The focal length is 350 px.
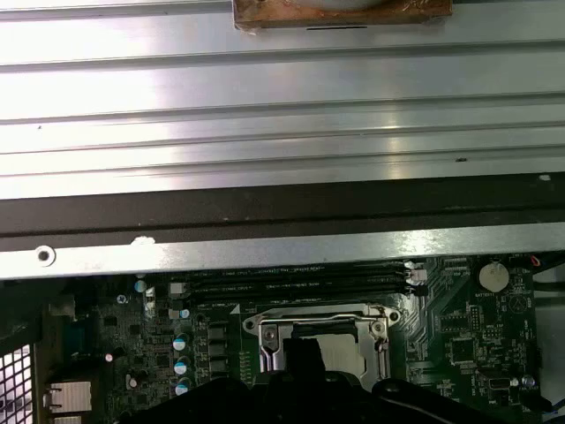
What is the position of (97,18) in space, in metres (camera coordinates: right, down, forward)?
(-0.133, -0.143, 0.251)

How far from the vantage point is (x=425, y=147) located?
10.48 inches

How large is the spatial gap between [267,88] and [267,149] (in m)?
0.045

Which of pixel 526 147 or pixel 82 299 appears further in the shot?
pixel 526 147

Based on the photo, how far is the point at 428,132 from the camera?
0.265 metres

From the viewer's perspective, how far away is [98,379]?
207mm

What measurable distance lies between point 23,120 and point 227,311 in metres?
0.201

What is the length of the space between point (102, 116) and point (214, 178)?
0.092 metres

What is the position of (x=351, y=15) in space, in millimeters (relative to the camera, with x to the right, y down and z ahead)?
(51, -144, 250)

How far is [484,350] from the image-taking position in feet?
0.755

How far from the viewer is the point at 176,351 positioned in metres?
0.225

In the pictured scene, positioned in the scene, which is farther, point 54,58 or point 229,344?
point 54,58

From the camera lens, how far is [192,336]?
22.6cm

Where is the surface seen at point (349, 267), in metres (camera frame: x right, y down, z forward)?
(0.044, 0.033, 0.228)

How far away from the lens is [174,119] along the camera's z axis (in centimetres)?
25.7

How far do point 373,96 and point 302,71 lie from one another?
0.057 m

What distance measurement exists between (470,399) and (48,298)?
0.878 ft

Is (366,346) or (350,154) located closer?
(366,346)

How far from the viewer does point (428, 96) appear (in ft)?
0.860

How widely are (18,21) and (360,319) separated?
31.8cm

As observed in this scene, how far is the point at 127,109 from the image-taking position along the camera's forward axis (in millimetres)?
252
